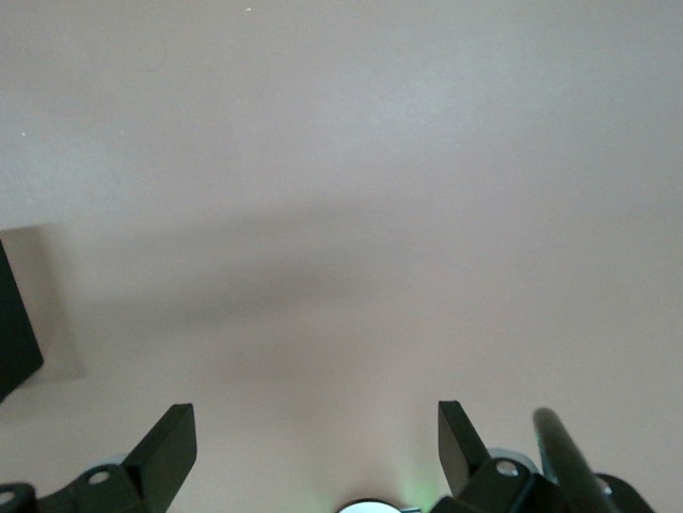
How far away from the viewer does the spot at (380, 296) sit? Use a full sentence.
Answer:
The camera's distance to the spot at (380, 296) comes out to 633 millimeters.
I'm trying to figure out if the spot at (280, 377) or the spot at (162, 143) is closer to the camera. Which? Use a full sentence.
Answer:
Weighing the spot at (280, 377) against the spot at (162, 143) for camera distance, the nearer is the spot at (162, 143).
How far is the spot at (280, 377) away from the spot at (479, 360)? Use a full sentence.
Answer:
The vector from the spot at (280, 377) to the spot at (479, 360) has a length of 322 millimeters.
